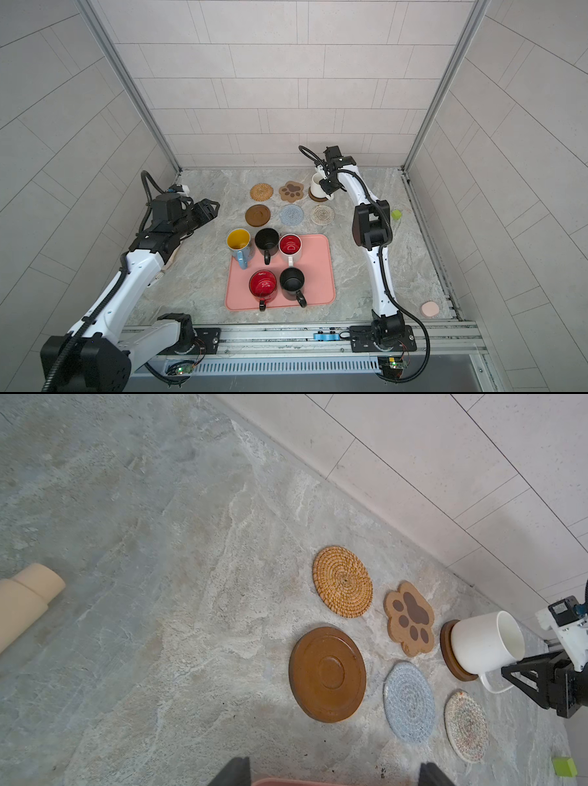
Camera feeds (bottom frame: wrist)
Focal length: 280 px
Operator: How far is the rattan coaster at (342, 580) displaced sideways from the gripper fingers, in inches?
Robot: It comes to 0.6 inches to the right.
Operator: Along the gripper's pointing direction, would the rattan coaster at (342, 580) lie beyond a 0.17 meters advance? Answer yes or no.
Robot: Yes.
